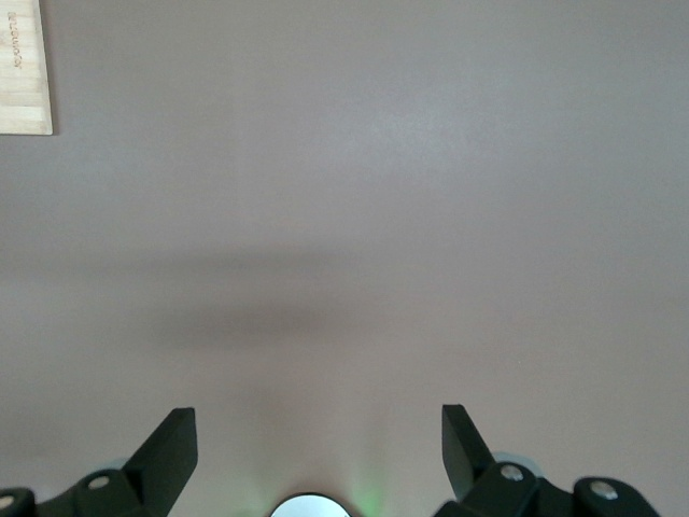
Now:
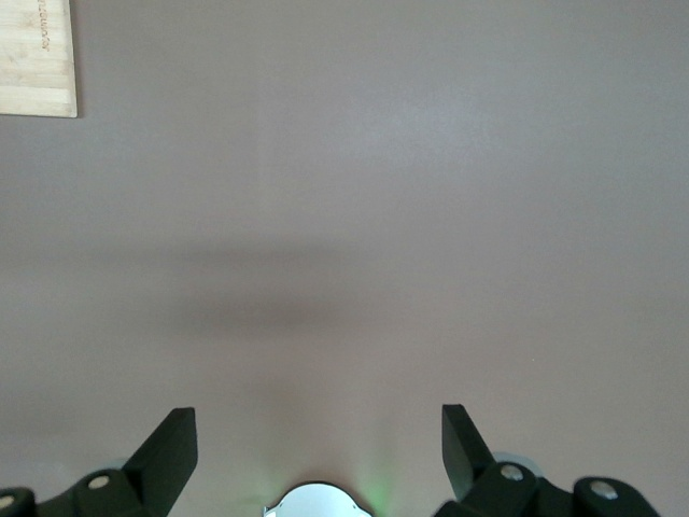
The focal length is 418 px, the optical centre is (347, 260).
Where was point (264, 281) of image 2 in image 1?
[247, 293]
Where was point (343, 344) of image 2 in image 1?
[330, 353]
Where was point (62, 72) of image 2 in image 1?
[36, 90]
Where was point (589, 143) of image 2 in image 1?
[565, 145]
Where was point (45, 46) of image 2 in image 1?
[18, 65]
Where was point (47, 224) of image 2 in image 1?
[26, 243]
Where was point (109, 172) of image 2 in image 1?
[87, 189]
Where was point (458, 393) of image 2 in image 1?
[446, 398]
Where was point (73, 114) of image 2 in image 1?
[48, 132]
